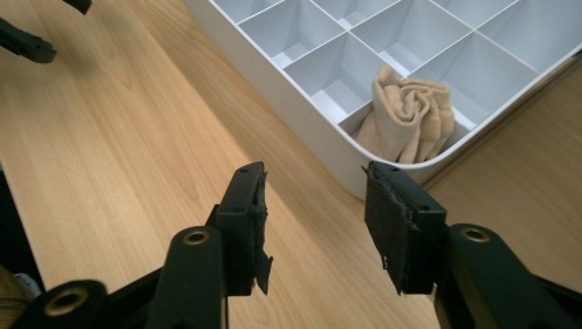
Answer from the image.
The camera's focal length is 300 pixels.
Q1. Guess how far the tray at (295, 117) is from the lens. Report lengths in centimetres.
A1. 22.3 cm

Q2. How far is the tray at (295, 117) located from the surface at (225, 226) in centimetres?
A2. 16.1 cm

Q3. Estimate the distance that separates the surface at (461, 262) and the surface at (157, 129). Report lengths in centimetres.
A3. 26.6 cm

